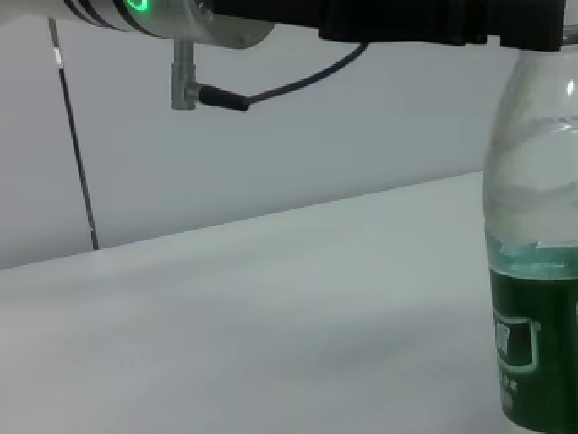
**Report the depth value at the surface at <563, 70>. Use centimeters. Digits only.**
32.7

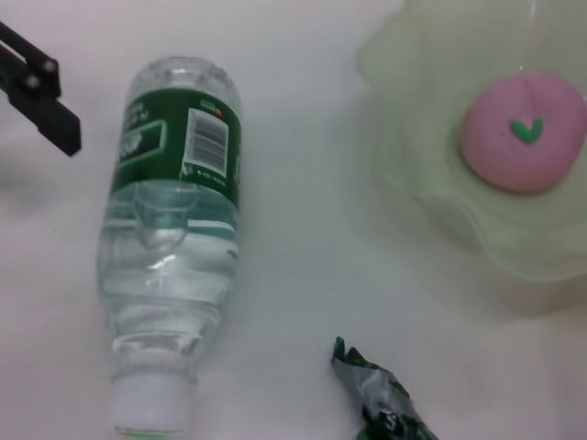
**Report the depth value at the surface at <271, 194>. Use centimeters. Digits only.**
30.6

